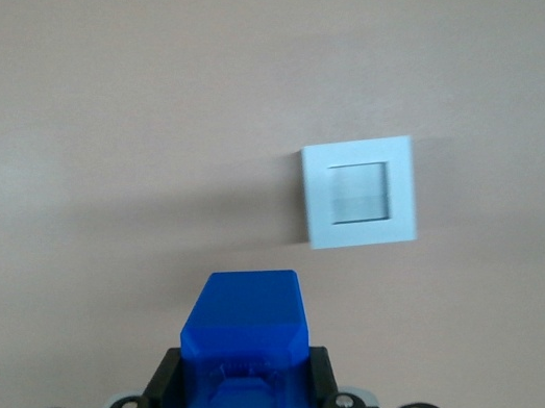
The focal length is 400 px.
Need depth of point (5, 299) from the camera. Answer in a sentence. It's roughly 44.7 centimetres from the lens.
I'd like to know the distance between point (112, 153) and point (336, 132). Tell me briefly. Roughly 23.8 centimetres.
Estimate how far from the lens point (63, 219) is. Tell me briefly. Around 43.8 centimetres.
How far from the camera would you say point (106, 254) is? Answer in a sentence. The camera is 43.9 centimetres from point (106, 254).
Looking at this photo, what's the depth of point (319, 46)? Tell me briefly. Roughly 41.4 centimetres.
